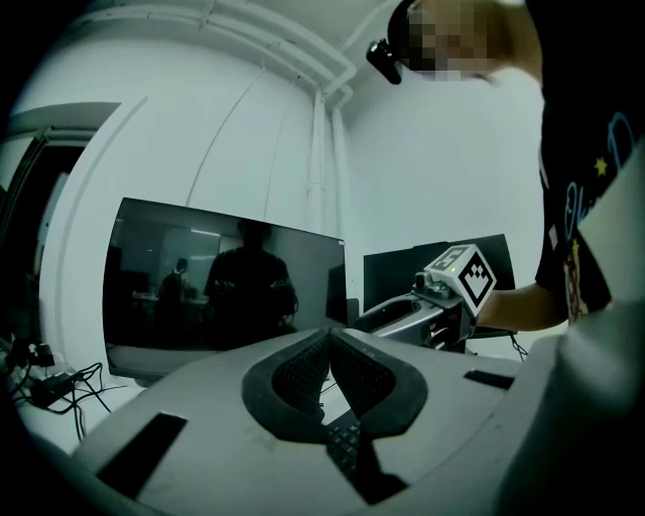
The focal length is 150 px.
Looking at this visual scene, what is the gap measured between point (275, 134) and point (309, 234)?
0.722m

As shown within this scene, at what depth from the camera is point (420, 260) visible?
0.489 metres

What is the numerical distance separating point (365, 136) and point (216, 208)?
1379mm

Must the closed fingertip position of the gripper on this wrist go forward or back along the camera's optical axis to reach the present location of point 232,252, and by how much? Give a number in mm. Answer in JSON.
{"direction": "forward", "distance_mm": 193}

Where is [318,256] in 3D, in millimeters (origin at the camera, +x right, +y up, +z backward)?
(-17, 1, -439)

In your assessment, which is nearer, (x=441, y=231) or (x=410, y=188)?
(x=441, y=231)

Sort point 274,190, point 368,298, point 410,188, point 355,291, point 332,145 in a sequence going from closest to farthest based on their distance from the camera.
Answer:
point 368,298 → point 274,190 → point 355,291 → point 410,188 → point 332,145

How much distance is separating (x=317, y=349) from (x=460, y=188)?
0.998 metres

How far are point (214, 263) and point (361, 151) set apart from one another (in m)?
1.406

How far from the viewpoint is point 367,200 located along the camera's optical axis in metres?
1.053

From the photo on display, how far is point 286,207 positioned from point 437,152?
0.975m

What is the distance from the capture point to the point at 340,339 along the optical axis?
0.093 meters

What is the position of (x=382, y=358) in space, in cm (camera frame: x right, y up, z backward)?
(2.7, -4.8, -6.1)

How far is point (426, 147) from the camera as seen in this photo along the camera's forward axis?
0.757m

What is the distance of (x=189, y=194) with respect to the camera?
1.380 feet

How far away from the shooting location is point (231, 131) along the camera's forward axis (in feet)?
1.764

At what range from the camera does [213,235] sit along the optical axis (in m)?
0.283

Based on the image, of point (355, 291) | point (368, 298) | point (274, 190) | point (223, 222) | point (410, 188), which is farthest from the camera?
point (410, 188)

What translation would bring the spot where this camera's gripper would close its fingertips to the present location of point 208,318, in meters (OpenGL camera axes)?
(-0.242, -0.071, -0.139)

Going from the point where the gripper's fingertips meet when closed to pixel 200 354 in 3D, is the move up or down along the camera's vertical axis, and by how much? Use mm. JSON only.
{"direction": "down", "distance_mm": 142}

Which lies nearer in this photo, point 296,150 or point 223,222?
point 223,222

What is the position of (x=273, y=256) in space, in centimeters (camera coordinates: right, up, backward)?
(-12.5, 0.1, -35.9)

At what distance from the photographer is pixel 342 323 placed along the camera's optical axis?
44.6 centimetres

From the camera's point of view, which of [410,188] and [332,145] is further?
[332,145]

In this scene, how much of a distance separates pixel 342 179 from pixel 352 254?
0.488 meters

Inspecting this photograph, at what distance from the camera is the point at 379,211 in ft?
3.190

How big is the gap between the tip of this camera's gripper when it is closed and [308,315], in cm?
29.9
